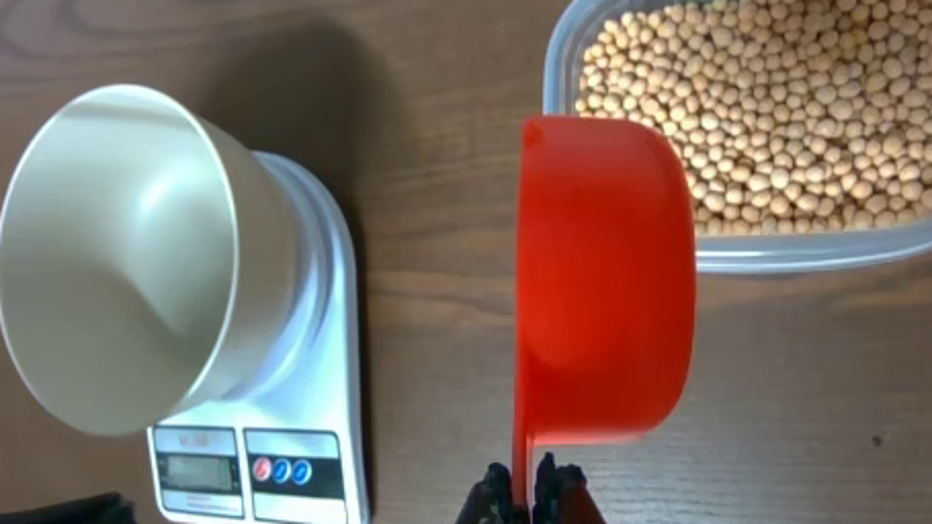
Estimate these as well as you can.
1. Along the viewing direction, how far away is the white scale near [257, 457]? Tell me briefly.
Roughly 38.0 cm.
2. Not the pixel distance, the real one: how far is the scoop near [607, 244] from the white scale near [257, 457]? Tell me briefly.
Best guess: 33.9 cm.
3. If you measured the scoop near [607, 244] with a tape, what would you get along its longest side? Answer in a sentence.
I'd guess 5.2 cm.
